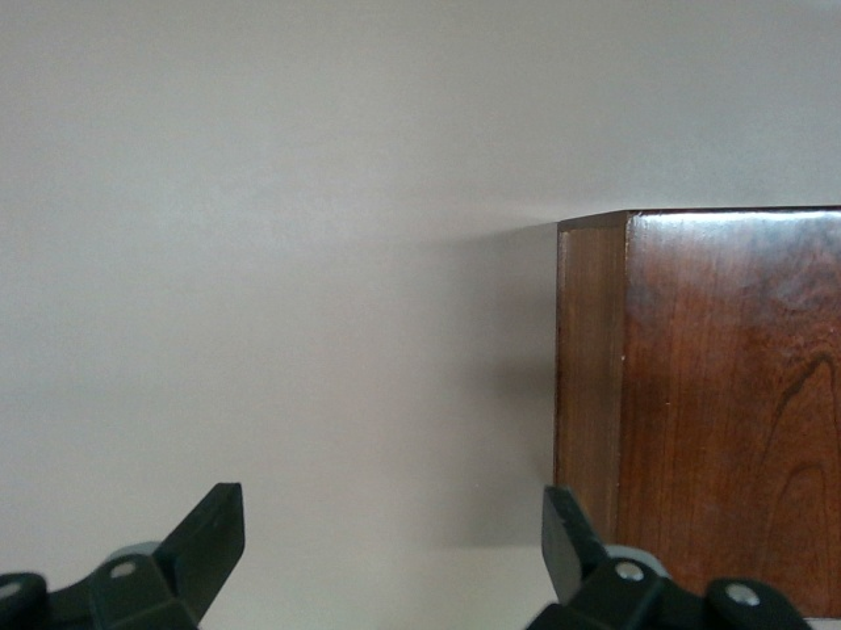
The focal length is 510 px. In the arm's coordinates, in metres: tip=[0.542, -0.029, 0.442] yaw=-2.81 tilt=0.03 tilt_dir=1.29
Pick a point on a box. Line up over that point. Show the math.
Box: pixel (711, 408)
Spot straight below the gripper: (422, 331)
Offset right in the image ≈ 0.233 m
Offset up in the image ≈ -0.039 m
Image right, in the arm's axes = (cos(yaw), sin(yaw)) = (cos(-2.81), sin(-2.81)) = (-0.946, -0.326)
Image up, in the arm's axes = (-sin(yaw), cos(yaw)) = (0.326, -0.946)
Move = offset right × image right + offset up × image up = 0.233 × (-0.946, -0.326) + (-0.039) × (0.326, -0.946) = (-0.233, -0.039) m
New position = tip + move = (0.542, -0.029) + (-0.233, -0.039) = (0.309, -0.068) m
Distance to move = √((-0.233)² + (-0.039)²) = 0.236 m
Lined up to begin with (within 0.02 m)? 0.236 ≥ 0.02, so no
